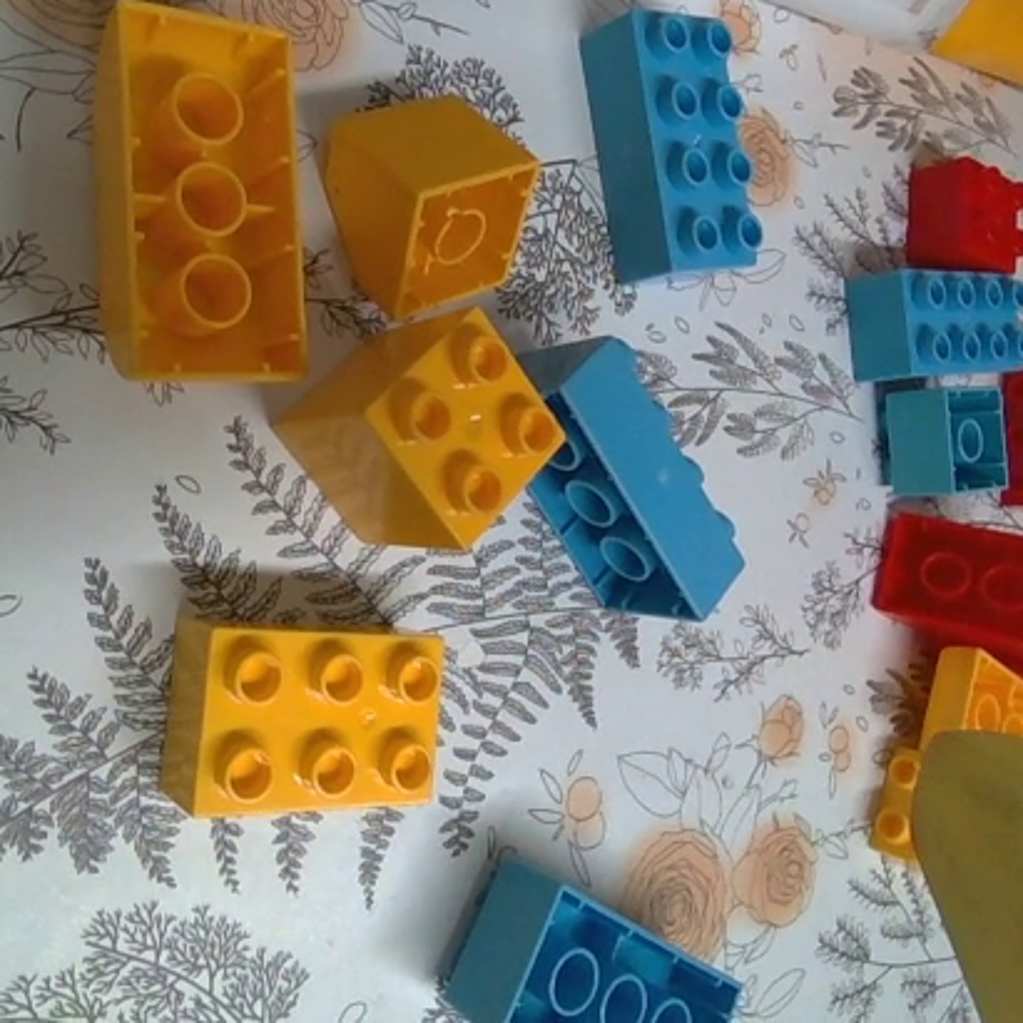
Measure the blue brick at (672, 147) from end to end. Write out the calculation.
Actual size ≈ 6.1 cm
Edges: (651, 13), (692, 269)
Size in pixels = √((692 − 651)² + (269 − 13)²) = 259 px
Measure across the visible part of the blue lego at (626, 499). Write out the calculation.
Actual size ≈ 6.7 cm
Edges: (541, 352), (694, 617)
Size in pixels = √((694 − 541)² + (617 − 352)²) = 306 px
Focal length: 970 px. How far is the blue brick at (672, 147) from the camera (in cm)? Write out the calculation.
Distance from the camera = focal length × actual size ÷ size in pixels = 970 × 6.1 ÷ 259 = 22.8 cm
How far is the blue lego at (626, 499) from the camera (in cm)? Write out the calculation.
Distance from the camera = focal length × actual size ÷ size in pixels = 970 × 6.7 ÷ 306 = 21.2 cm
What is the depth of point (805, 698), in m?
0.27
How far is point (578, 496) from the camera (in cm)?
21.7
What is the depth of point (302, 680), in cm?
17.2
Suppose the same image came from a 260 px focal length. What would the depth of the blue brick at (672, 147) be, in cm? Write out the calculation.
Distance from the camera = focal length × actual size ÷ size in pixels = 260 × 6.1 ÷ 259 = 6.1 cm
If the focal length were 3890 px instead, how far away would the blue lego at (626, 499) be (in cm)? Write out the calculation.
Distance from the camera = focal length × actual size ÷ size in pixels = 3890 × 6.7 ÷ 306 = 85.2 cm
